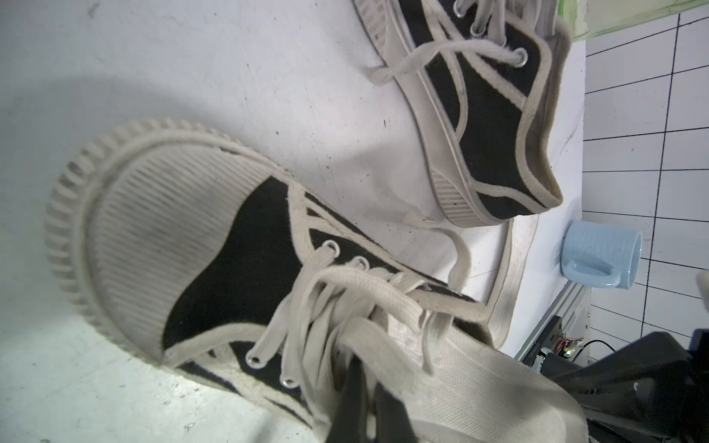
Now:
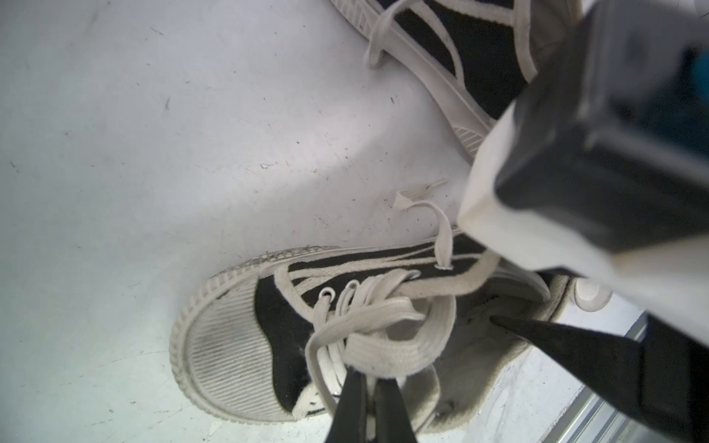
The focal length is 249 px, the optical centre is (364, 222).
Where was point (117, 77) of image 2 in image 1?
out of view
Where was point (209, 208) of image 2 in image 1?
hidden
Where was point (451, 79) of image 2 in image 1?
[449, 129]
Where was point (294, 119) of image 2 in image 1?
[280, 104]
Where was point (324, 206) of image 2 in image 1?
hidden
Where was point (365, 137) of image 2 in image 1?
[351, 151]
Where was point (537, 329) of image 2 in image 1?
moved
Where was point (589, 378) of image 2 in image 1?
moved
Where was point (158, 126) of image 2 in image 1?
[70, 34]
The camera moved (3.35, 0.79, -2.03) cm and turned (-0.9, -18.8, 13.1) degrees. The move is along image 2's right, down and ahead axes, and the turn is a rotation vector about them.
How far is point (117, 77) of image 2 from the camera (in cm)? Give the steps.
In image 1: out of view, so can't triangulate
Estimated depth ≈ 13.4 cm
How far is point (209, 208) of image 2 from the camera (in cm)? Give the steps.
In image 1: hidden, so can't triangulate
Estimated depth ≈ 14.9 cm
